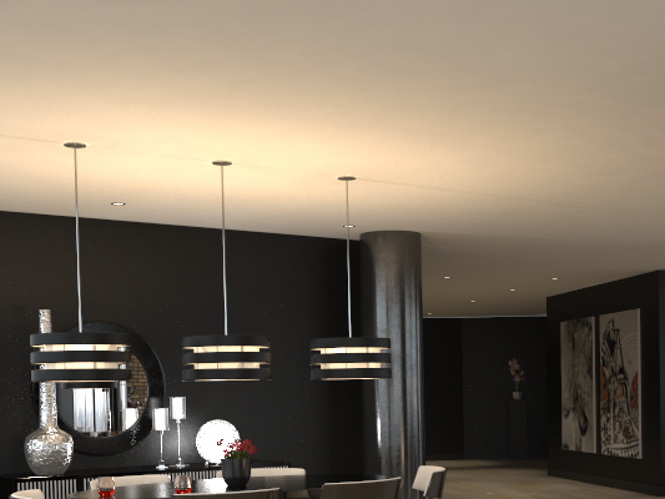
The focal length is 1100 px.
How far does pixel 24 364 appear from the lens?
8.57 m

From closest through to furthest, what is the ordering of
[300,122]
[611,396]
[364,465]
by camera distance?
[300,122]
[364,465]
[611,396]

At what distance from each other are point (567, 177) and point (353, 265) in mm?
3223

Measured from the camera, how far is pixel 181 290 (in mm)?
9333

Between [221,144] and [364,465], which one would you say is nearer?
[221,144]

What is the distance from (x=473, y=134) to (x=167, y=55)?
1999 millimetres

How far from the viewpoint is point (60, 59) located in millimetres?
4909

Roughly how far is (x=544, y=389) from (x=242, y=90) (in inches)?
643

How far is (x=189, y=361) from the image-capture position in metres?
6.62

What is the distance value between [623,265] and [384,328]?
13.5 feet

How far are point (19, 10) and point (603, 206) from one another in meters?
5.36

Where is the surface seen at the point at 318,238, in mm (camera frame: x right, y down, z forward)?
(-118, -86, 10116)

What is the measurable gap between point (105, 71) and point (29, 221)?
3.93m

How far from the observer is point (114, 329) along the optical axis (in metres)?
8.95

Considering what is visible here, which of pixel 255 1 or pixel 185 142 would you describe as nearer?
pixel 255 1

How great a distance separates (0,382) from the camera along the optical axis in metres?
8.45

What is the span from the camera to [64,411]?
8.66 metres

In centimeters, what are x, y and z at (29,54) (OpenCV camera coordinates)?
(-123, -78, 484)

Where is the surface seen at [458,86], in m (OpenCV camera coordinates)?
(0.59, -0.75, 5.28)

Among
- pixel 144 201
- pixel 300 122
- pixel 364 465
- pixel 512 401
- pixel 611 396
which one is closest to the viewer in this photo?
pixel 300 122

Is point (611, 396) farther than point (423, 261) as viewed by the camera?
Yes

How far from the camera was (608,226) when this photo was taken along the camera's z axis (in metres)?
9.61

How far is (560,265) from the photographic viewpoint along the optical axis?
12506mm
